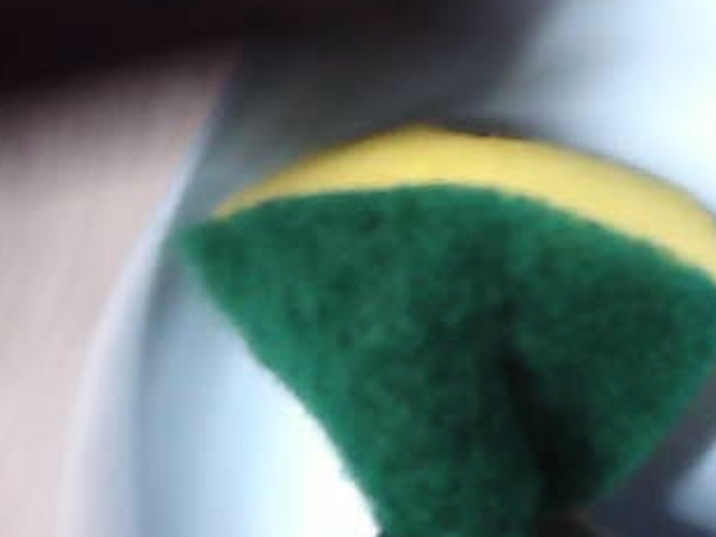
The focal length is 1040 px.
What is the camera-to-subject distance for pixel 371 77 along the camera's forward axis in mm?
174

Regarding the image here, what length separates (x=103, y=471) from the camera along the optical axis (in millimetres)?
206

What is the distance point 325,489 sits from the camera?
0.185 metres

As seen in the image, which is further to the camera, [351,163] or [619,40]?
[619,40]

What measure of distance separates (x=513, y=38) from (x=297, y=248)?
0.066 metres

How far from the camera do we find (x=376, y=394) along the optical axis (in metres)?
0.106

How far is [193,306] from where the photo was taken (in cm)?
20.0

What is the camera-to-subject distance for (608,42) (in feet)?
0.506

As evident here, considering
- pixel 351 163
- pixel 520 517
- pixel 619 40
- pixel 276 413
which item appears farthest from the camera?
pixel 276 413

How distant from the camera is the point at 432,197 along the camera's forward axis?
11.2 cm

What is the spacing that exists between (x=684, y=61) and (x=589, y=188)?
3.7 centimetres

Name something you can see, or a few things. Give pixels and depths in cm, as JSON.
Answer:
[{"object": "folded sponge", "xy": [478, 350], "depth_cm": 10.9}]

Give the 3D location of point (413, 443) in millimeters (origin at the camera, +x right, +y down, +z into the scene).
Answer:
(6, 18, 105)

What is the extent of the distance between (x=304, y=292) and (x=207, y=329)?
0.088 metres

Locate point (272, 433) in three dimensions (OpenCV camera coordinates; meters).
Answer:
(-0.015, 0.030, 0.190)

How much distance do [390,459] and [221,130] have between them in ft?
0.328

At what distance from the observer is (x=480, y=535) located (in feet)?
0.340

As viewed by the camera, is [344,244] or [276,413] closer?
[344,244]
